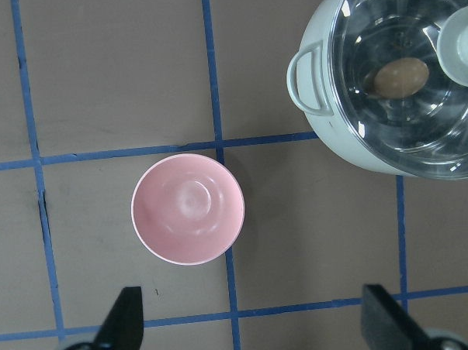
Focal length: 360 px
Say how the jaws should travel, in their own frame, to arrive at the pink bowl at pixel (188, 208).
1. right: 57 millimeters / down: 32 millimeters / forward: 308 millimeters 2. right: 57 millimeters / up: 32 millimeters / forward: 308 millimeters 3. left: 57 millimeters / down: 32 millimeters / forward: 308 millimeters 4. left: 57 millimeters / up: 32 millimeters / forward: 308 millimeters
3. left: 57 millimeters / down: 32 millimeters / forward: 308 millimeters
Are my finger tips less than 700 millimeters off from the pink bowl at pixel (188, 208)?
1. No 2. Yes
2. Yes
